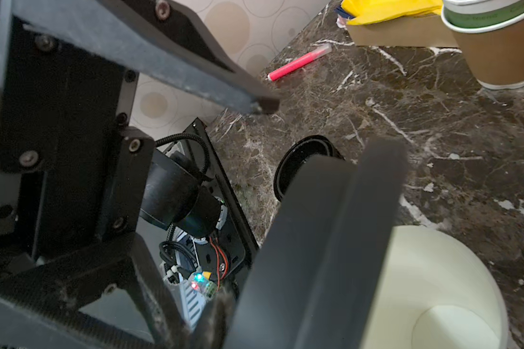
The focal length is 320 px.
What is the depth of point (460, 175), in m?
0.311
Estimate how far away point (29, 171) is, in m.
0.117
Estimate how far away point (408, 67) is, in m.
0.434
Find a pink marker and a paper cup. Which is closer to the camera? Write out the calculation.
Pink marker: pixel (323, 48), depth: about 57.2 cm
Paper cup: pixel (434, 344), depth: about 24.8 cm
Depths: 24.8 < 57.2
Closer: paper cup
